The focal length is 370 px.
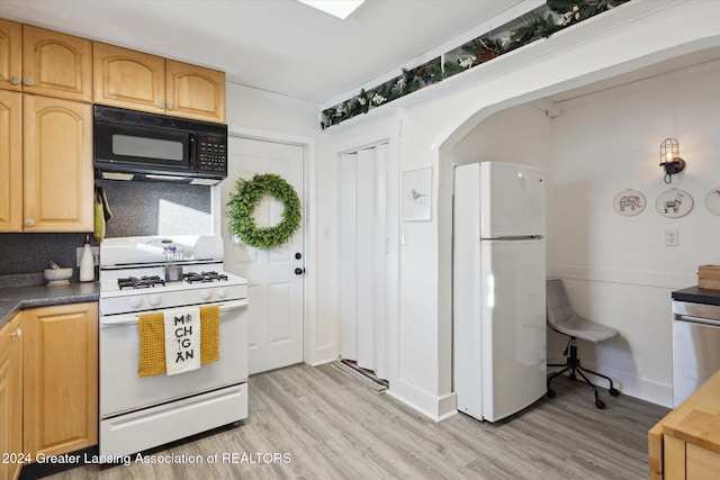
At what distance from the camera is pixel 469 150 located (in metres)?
2.77

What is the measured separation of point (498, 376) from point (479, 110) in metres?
1.75

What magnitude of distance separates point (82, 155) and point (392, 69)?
2159mm

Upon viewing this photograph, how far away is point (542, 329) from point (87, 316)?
3.00m

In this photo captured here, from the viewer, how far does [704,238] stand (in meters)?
2.65

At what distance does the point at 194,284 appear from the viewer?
234 centimetres

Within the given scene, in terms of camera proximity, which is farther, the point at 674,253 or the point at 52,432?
the point at 674,253

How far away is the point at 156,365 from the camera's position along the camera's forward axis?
2.14 m

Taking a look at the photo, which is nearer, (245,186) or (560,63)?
(560,63)

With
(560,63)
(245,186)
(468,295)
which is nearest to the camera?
(560,63)

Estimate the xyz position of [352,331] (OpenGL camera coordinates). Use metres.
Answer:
(-0.07, -0.88, -3.56)

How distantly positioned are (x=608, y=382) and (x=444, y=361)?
157 centimetres

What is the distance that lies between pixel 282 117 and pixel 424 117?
4.52ft

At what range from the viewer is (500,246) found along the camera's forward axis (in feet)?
8.14

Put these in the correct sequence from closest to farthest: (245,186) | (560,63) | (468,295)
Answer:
(560,63) < (468,295) < (245,186)

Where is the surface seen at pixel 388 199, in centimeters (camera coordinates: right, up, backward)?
(24, 34, -307)

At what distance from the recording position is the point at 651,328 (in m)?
2.91

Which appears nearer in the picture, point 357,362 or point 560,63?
point 560,63

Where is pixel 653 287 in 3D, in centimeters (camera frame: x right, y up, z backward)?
(230, -37, -290)

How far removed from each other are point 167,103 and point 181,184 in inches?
24.5

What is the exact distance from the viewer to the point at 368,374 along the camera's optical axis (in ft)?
10.9

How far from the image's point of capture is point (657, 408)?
277cm

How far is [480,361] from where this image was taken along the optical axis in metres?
2.51
